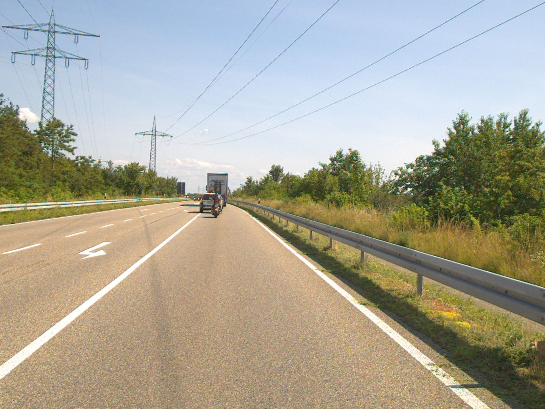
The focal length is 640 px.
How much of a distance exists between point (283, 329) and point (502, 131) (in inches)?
1594

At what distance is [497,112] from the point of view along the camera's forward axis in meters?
46.8

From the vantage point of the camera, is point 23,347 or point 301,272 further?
point 301,272

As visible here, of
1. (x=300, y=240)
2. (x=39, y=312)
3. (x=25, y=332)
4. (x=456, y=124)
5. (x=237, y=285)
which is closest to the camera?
(x=25, y=332)

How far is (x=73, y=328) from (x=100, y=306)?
1.46 meters

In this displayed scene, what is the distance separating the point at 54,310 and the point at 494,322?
5615 millimetres

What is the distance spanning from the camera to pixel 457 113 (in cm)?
4331

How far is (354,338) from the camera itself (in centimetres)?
689

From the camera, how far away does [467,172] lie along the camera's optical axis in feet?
137

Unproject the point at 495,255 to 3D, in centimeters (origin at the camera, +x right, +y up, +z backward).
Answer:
(513, -112, -1491)

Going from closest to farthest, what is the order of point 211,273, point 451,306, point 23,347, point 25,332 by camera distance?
point 23,347, point 25,332, point 451,306, point 211,273

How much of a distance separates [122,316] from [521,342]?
459cm

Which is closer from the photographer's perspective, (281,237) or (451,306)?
(451,306)

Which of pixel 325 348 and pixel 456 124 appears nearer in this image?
pixel 325 348

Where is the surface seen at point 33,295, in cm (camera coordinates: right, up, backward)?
(-352, -128, -933)

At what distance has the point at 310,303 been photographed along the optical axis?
9170 mm

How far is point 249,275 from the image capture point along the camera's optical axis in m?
12.2

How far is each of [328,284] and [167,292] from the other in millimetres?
2919

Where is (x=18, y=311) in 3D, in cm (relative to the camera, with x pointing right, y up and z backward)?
(-324, -129, -808)

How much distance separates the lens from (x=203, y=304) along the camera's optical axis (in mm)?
8839

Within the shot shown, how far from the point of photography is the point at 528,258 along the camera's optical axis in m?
13.5

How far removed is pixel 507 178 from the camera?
24.4 meters

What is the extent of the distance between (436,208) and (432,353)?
17610 mm
